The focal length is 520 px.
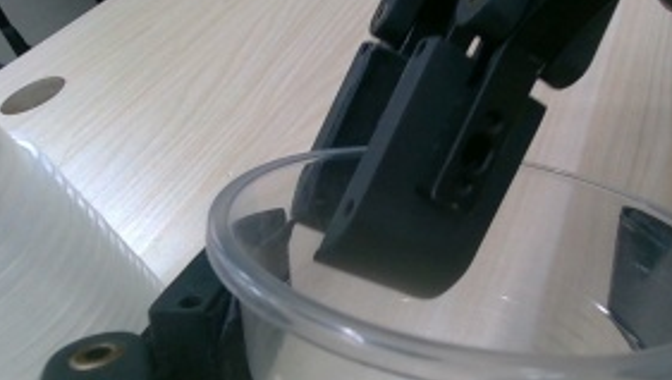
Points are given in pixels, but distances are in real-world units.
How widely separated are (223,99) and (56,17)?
1.462 m

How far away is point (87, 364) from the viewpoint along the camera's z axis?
2.64 inches

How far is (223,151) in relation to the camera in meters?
0.300

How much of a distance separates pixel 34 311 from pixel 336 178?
103 mm

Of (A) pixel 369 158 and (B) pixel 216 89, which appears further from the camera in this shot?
(B) pixel 216 89

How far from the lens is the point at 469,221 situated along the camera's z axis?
82mm

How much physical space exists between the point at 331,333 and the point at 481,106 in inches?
1.64

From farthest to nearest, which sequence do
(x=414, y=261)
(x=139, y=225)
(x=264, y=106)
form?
(x=264, y=106) > (x=139, y=225) > (x=414, y=261)

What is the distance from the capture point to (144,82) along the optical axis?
39.3cm

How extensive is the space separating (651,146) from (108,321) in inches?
8.68

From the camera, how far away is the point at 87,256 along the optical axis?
15.9 centimetres

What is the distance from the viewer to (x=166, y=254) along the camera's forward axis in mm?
252

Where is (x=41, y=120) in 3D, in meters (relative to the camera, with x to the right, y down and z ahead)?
(-0.206, -0.048, 0.394)

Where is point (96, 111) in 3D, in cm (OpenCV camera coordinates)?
(-16.3, -5.4, 38.1)

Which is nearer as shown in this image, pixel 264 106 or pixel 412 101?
pixel 412 101

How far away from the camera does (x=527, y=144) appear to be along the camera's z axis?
0.082m

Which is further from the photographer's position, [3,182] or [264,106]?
[264,106]

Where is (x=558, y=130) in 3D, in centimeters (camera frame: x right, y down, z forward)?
(10.6, -2.9, 23.7)

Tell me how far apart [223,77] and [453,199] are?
311mm

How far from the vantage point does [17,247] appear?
0.464 ft

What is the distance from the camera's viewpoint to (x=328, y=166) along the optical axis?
0.287 feet

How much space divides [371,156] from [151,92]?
0.331m

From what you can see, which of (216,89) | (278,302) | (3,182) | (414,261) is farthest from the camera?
(216,89)
